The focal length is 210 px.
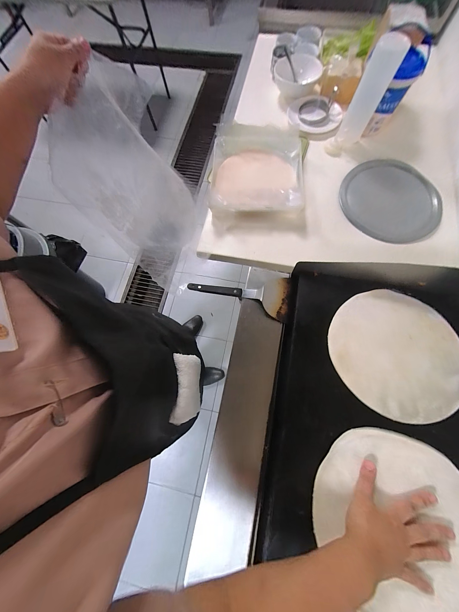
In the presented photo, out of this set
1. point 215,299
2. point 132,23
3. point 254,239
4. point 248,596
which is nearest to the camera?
point 248,596

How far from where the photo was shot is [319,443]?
1.209 feet

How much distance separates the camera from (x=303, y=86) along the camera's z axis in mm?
828

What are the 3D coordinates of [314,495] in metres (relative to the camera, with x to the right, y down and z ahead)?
(0.140, 0.311, 0.346)

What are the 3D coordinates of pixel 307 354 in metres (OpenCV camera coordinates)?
(0.157, 0.098, 0.424)

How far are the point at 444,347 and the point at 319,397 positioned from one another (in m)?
0.277

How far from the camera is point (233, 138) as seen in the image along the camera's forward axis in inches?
29.66

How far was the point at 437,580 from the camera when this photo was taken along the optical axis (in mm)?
316

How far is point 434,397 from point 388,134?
93.1 centimetres

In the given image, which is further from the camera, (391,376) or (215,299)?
(215,299)

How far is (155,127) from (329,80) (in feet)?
6.459

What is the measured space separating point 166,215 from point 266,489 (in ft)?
1.879

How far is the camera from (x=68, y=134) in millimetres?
351

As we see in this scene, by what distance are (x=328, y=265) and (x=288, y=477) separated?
1.327 ft

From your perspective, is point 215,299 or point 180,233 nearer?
point 180,233

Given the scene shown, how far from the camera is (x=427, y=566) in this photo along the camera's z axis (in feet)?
1.061

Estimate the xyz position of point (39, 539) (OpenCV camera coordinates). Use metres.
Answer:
(-0.119, 0.146, 0.132)

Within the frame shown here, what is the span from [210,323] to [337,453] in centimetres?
106.7

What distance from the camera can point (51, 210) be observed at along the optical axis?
353mm

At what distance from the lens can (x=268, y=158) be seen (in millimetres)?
759

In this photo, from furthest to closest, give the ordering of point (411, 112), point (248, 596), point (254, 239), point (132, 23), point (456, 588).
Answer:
point (132, 23), point (411, 112), point (254, 239), point (456, 588), point (248, 596)

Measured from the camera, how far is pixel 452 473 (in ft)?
1.130

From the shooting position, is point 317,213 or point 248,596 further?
point 317,213
